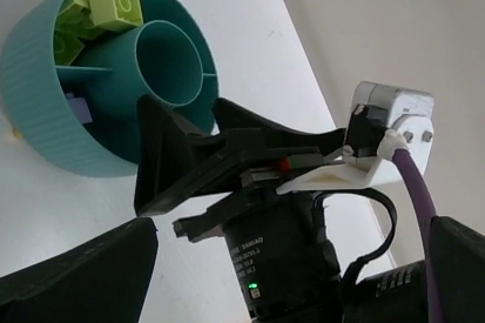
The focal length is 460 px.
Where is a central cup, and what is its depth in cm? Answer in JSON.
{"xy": [152, 59], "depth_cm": 37.9}
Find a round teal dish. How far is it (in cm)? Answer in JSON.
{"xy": [101, 149], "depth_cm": 31.5}
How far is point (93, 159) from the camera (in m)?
0.331
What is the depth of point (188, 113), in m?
0.412
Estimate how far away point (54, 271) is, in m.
0.098
